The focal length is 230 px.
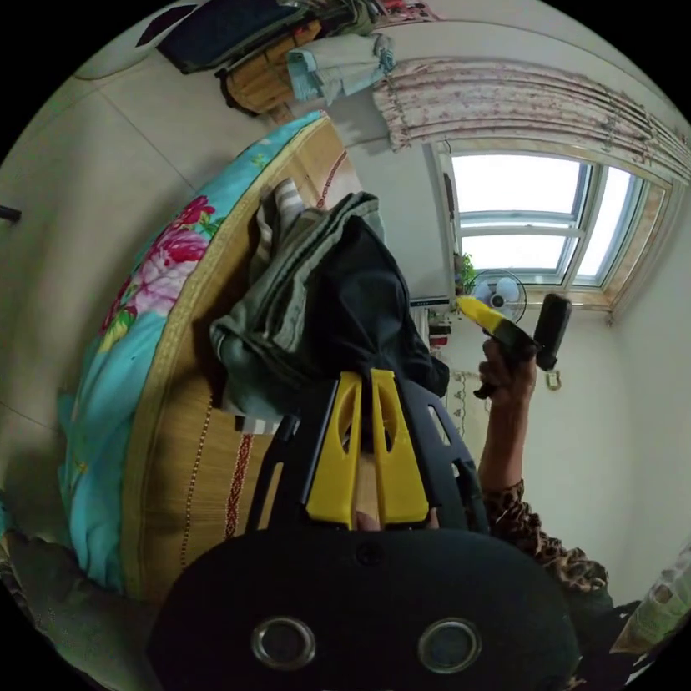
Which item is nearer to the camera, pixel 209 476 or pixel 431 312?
pixel 209 476

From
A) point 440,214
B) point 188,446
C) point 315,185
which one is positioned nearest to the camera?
point 188,446

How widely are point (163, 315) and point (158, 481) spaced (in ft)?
0.594

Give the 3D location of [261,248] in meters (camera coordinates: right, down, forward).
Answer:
(-0.122, -0.143, 0.319)

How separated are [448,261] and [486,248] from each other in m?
0.662

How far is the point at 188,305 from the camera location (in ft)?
0.786

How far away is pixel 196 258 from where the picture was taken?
0.248 meters

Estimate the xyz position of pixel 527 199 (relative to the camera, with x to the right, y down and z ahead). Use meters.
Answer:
(1.861, -1.626, 1.756)

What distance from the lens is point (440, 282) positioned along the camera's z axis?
2.525 m

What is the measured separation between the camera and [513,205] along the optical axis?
6.212 feet

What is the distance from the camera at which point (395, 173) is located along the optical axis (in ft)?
5.270

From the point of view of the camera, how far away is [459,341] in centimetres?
291.9

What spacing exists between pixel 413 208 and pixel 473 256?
3.901 ft

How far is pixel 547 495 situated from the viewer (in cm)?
166.7

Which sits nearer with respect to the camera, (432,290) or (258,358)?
(258,358)

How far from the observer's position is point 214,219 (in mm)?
269

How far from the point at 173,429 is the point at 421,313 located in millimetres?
2787

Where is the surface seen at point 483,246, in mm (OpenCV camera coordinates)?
(1606, -1222, 2389)

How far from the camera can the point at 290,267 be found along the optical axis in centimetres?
25.8

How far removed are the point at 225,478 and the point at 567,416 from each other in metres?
3.349

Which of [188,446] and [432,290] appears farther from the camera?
[432,290]

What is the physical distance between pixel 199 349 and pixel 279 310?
0.116m

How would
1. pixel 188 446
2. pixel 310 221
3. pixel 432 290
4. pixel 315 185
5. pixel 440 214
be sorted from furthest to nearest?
pixel 432 290 → pixel 440 214 → pixel 315 185 → pixel 310 221 → pixel 188 446
